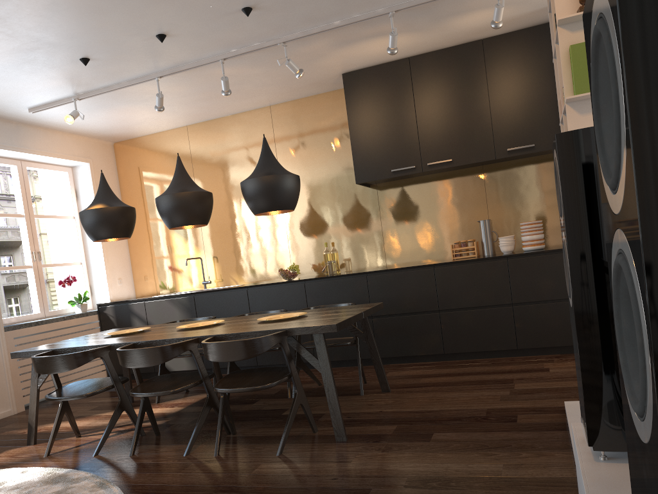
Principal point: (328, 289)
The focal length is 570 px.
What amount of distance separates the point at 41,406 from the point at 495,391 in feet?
13.9

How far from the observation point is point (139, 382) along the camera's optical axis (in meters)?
3.72

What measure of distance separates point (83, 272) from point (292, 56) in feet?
11.7

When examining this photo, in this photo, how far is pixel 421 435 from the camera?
319 cm

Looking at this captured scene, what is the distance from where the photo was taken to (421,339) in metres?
5.17

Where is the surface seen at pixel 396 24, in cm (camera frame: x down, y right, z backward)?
(-206, 52, -443)

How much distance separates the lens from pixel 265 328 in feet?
11.4

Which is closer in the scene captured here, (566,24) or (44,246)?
(566,24)

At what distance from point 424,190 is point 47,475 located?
13.5 feet

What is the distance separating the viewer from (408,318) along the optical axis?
17.0 feet

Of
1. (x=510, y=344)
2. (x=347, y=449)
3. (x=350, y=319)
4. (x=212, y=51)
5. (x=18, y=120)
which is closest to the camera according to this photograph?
(x=347, y=449)

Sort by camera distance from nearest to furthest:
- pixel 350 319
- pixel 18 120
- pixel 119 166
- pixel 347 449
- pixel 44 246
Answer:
pixel 347 449 → pixel 350 319 → pixel 18 120 → pixel 119 166 → pixel 44 246

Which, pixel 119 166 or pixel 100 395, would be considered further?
pixel 119 166

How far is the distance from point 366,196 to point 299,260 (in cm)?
102

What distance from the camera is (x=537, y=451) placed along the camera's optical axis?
8.99ft

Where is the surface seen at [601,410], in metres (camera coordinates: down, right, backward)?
(0.36, 0.82, -1.71)

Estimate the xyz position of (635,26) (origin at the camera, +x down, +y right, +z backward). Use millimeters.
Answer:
(-236, 275, -510)

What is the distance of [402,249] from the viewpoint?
5.86 meters

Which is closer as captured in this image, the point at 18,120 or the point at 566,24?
the point at 566,24

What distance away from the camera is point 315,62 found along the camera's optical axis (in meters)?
5.04

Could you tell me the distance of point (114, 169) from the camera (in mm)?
6900

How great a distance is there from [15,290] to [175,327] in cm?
5633

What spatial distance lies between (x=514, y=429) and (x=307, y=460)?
1137 millimetres
